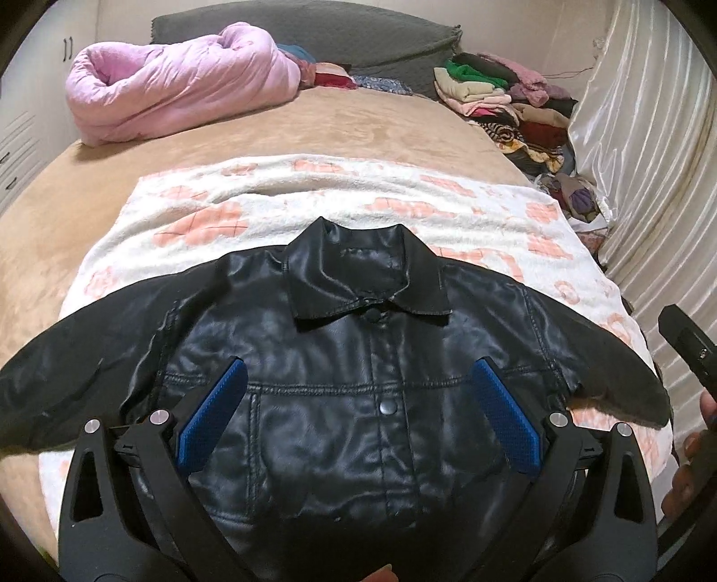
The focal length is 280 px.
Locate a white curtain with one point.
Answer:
(649,134)

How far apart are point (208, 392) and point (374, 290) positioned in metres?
0.241

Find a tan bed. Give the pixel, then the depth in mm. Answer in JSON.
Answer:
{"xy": [313, 130], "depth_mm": 678}

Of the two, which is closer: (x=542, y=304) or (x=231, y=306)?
(x=231, y=306)

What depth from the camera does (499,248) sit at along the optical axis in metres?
0.441

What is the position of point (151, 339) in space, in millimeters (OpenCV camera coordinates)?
(-192, 51, 200)

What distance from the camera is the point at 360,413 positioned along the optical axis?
22.6cm

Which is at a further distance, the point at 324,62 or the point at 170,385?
the point at 324,62

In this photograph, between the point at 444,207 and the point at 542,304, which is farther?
the point at 444,207

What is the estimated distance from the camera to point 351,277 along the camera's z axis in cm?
31.7

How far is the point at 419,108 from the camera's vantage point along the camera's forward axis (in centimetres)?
114.6

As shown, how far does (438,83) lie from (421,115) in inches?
29.41

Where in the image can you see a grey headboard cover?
[313, 26]

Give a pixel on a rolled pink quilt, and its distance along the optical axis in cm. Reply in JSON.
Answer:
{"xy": [180, 80], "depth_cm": 48.7}

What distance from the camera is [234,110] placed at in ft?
2.253

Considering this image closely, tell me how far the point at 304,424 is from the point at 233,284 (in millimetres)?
163

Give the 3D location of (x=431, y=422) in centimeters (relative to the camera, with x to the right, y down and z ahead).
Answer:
(6.9, 12.9, 23.0)

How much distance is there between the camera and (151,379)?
18.5cm

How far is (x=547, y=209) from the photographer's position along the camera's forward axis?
2.001ft

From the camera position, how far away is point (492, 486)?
0.184 m

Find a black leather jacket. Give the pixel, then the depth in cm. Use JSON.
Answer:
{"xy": [340, 357], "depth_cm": 26.0}

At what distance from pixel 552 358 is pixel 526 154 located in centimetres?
156.0
